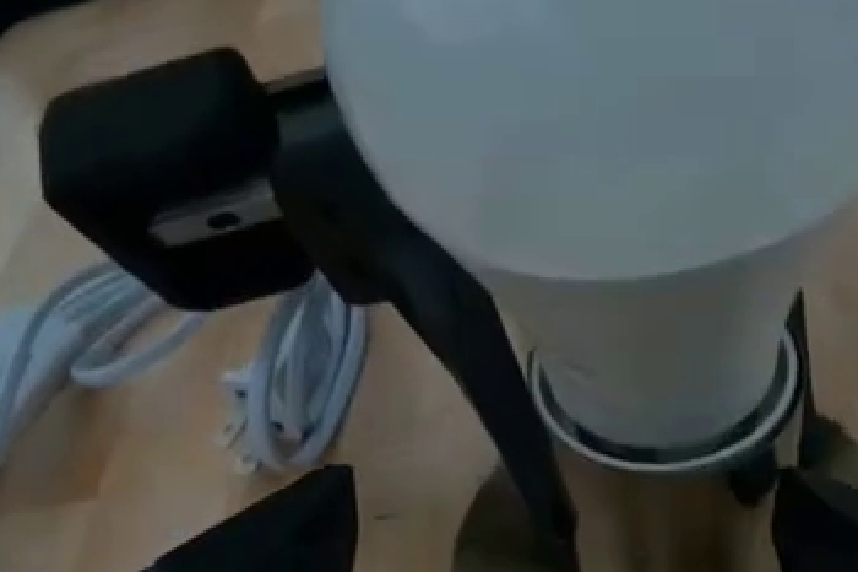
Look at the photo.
Query: how should the end effector move to reach the bulb, relative to itself
In cm, please. Count right and down and forward as positive.
Result: (0.2, -5.4, -2.6)
